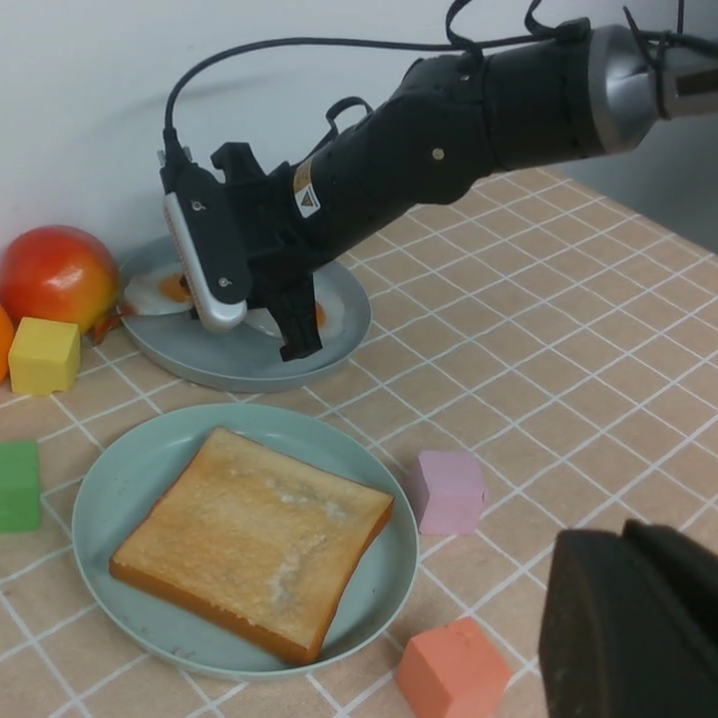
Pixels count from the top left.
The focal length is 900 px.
The yellow cube at x=41, y=352 width?
Answer: ~42 millimeters
ok so the fried egg at x=333, y=312 and the yellow cube at x=41, y=352, which one is further away from the camera in this shot
Answer: the fried egg
Which is farther away in this picture, the mint-teal plate at x=139, y=467 or the grey-blue plate at x=231, y=362?
Answer: the grey-blue plate
depth of the toast at x=245, y=549
Answer: ~473 millimeters
Find the true width of the toast at x=245, y=549.
Answer: ~111 millimeters
